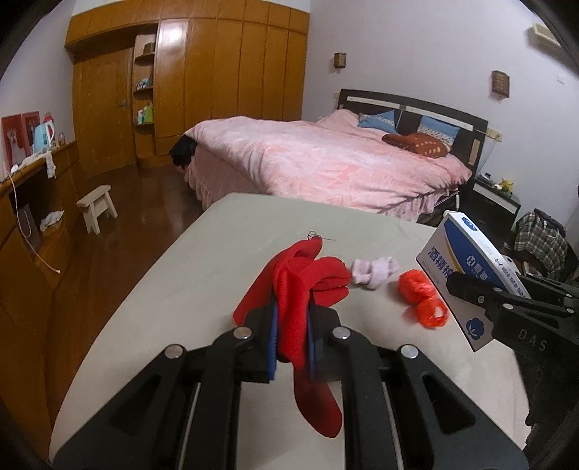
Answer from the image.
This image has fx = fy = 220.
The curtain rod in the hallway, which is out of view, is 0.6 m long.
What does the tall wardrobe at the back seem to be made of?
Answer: Wood
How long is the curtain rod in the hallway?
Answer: 0.6 m
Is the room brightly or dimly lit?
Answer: Brightly lit
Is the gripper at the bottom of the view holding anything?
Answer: It seems to be holding a crumpled red cloth between its black fingers.
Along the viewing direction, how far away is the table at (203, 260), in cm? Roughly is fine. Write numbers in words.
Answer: Thirty-one centimetres.
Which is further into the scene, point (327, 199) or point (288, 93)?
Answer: Point (288, 93).
